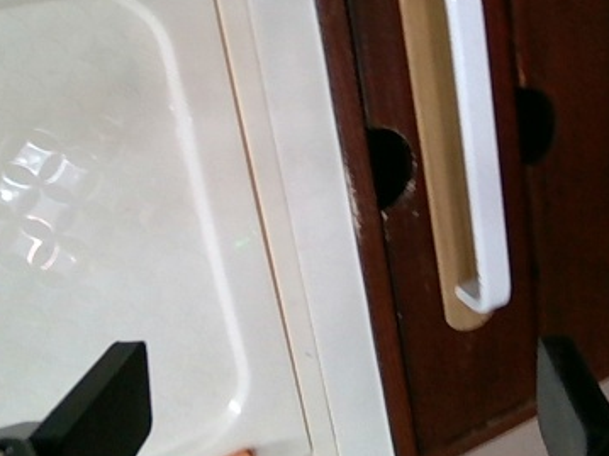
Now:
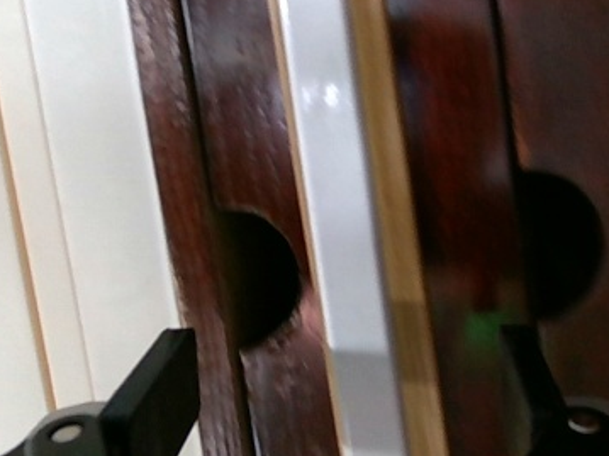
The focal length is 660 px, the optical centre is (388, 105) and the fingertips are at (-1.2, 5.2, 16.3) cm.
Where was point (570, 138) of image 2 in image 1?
[542, 69]
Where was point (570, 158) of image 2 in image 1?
[542, 80]
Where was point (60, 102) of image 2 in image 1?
[274, 75]
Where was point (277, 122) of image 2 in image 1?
[402, 73]
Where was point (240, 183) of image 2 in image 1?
[381, 111]
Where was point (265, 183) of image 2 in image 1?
[395, 109]
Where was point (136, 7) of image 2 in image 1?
[323, 11]
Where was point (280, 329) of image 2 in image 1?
[402, 194]
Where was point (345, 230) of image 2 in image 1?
[483, 136]
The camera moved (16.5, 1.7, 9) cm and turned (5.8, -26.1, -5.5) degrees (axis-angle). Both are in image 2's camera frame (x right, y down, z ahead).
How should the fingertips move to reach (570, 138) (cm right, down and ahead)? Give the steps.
Same point in image 1: (542, 69)
Lens distortion: small
With the camera's turn undone = (542, 69) rotated by (-5.8, 26.1, 5.5) degrees = (927, 172)
Shift in x = 927 - 570 = 357 px
Pixels from centre = 927 - 388 = 539 px
Depth = (focal length * move right - pixels from centre * move ahead) / shift = (660 * 16.5 - 539 * 9) / 357 = (10890 - 4851) / 357 = 6039 / 357 = 16.9 cm
Right of the camera = (x - centre x) * depth / focal length = (570 - 388) * 16.9 / 660 = 4.7 cm
Down from the camera = (y - centre y) * depth / focal length = (138 - 105) * 16.9 / 660 = 0.8 cm
Offset = (right, down, depth) - fingertips = (4.7, 0.8, 16.9) - (-1.2, 5.2, 16.3) = (5.9, -4.4, 0.6) cm
Would the fingertips close on that exact spot? no
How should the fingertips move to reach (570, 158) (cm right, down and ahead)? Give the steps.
Same point in image 1: (542, 80)
Lens distortion: small
With the camera's turn undone = (542, 80) rotated by (-5.8, 26.1, 5.5) degrees = (926, 186)
Shift in x = 926 - 570 = 356 px
Pixels from centre = 926 - 388 = 538 px
Depth = (focal length * move right - pixels from centre * move ahead) / shift = (660 * 16.5 - 538 * 9) / 356 = (10890 - 4842) / 356 = 6048 / 356 = 17.0 cm
Right of the camera = (x - centre x) * depth / focal length = (570 - 388) * 17.0 / 660 = 4.7 cm
Down from the camera = (y - centre y) * depth / focal length = (158 - 105) * 17.0 / 660 = 1.4 cm
Offset = (right, down, depth) - fingertips = (4.7, 1.4, 17.0) - (-1.2, 5.2, 16.3) = (5.9, -3.8, 0.7) cm
Would the fingertips close on that exact spot? no
